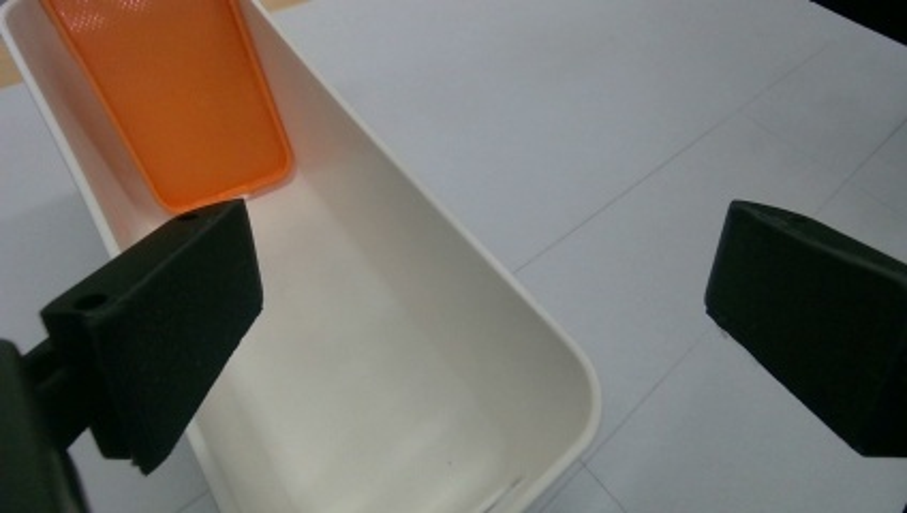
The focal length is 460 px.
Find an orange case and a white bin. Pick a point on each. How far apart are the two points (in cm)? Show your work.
Orange case: pixel (161, 50), depth ≈ 22.3 cm
White bin: pixel (405, 400), depth ≈ 21.2 cm
Offset across the image ≈ 20.5 cm
Depth offset = 22.3 - 21.2 = 1.1 cm
Distance = sqrt(offset across the image^2 + depth offset^2) = sqrt(20.5^2 + 1.1^2) = 20.5 cm
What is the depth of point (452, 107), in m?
0.333
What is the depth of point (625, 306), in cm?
25.6
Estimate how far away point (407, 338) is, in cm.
22.9
